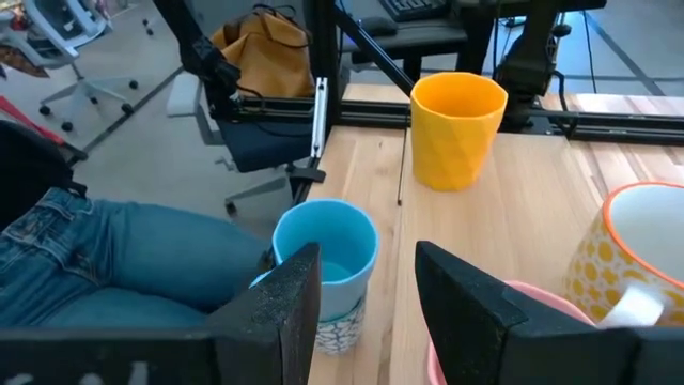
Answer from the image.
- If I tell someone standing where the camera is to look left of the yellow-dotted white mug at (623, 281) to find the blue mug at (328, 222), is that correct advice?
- yes
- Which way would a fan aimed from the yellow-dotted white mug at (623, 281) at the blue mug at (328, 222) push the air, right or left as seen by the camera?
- left
